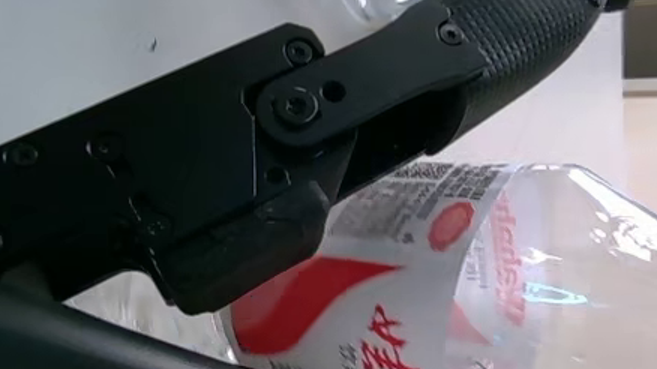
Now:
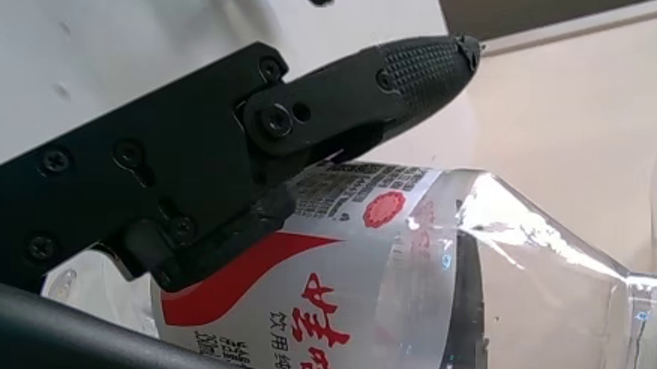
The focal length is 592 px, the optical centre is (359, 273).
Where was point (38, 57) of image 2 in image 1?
[126, 38]
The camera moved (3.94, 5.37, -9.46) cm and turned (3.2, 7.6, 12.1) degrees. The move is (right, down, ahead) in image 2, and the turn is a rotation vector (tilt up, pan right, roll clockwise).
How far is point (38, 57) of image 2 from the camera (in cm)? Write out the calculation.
Match in image 1: (126, 38)
Lens distortion: small
Corrected for the turn = (126, 38) rotated by (-3.2, -7.6, -12.1) degrees = (-9, 125)
Shift in y = 125 − 57 = 68 px
Pixels from centre = 125 − 273 = -148 px
Depth = (focal length × move down − pixels from centre × move ahead) ÷ shift = (592 × 5.37 − (-148) × (-9.46)) ÷ 68 = (3179.04 − 1400.08) ÷ 68 = 1778.96 ÷ 68 = 26.2 cm
